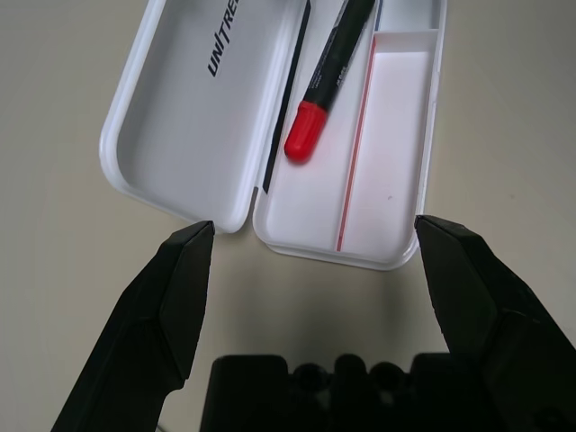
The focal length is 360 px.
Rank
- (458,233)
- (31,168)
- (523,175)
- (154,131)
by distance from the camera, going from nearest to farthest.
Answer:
(458,233) → (154,131) → (523,175) → (31,168)

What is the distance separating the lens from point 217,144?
17.7 centimetres

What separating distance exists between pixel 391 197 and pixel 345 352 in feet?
0.269

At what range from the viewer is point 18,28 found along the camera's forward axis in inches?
12.21

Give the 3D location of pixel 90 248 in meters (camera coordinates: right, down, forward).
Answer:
(-0.126, 0.020, 0.224)

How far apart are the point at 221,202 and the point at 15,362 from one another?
0.164m

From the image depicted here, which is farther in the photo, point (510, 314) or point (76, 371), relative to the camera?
point (76, 371)

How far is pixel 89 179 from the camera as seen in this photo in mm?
241

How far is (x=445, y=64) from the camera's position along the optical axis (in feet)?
0.679

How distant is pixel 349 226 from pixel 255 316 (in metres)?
0.068

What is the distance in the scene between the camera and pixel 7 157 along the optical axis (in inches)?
10.44

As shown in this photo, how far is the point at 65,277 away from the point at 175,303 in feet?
0.575

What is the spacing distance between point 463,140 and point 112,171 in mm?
172

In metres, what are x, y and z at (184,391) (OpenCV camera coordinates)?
(-0.054, 0.090, 0.184)

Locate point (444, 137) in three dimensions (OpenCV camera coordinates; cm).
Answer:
(8.5, -4.4, 19.4)

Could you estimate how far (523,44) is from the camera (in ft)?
0.655

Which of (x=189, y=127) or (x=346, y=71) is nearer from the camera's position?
(x=189, y=127)

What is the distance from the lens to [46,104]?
0.896ft

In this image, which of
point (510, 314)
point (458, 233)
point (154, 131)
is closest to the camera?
point (510, 314)

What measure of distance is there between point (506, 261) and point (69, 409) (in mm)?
177

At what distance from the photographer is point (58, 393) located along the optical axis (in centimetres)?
20.0

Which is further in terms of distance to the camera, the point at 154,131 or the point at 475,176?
the point at 475,176

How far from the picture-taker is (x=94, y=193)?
23.6cm
